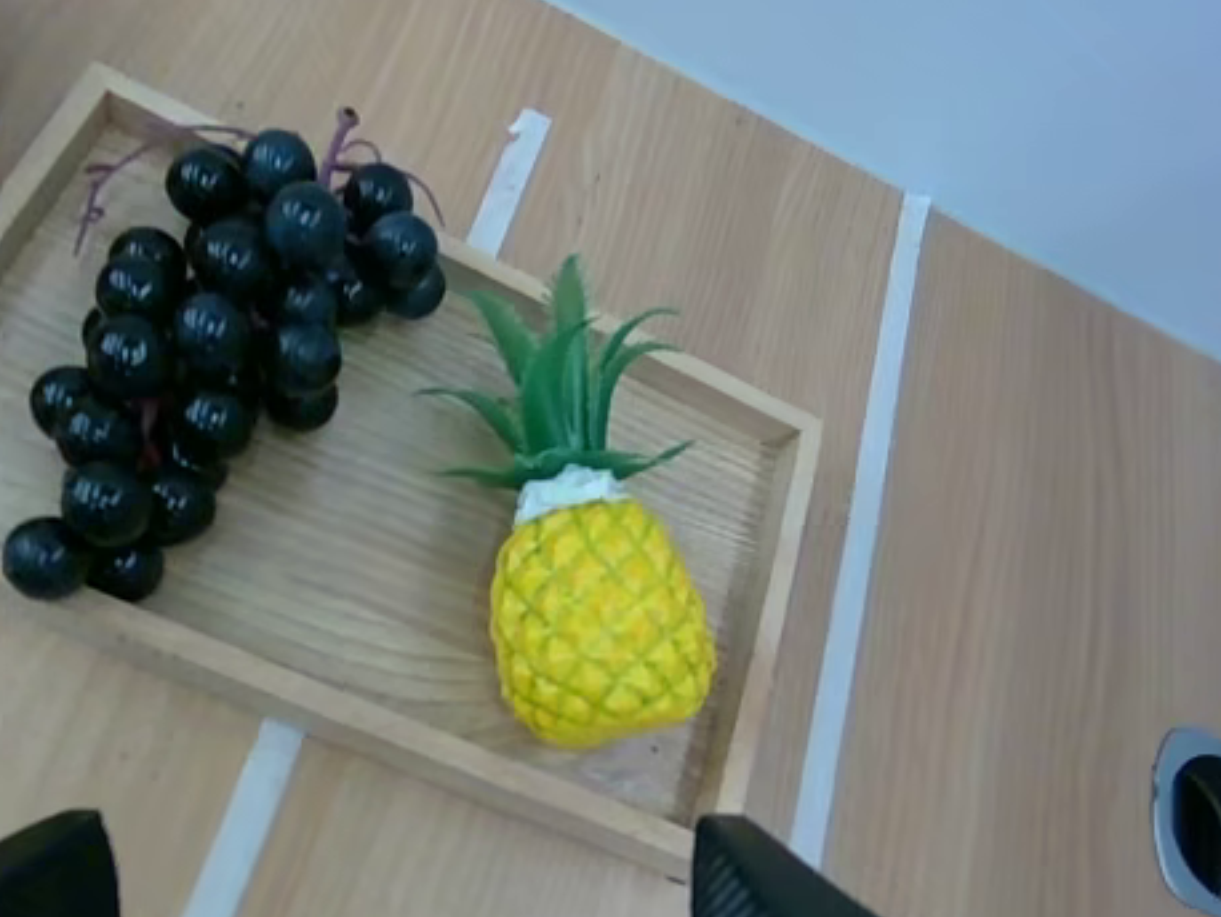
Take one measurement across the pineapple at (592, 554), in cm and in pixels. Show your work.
Physical size: about 10.7 cm
Opposite edges: (541, 335), (634, 732)
Size in the image = sqrt((634 - 541)^2 + (732 - 335)^2) = 408 px
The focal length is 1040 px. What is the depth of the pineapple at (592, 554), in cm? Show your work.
Distance from the camera = focal length * physical size / size in the image = 1040 * 10.7 / 408 = 27.3 cm
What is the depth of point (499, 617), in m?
0.276
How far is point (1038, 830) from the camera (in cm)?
36.0
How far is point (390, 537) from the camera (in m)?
0.310
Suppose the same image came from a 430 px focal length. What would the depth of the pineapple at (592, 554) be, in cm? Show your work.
Distance from the camera = focal length * physical size / size in the image = 430 * 10.7 / 408 = 11.3 cm
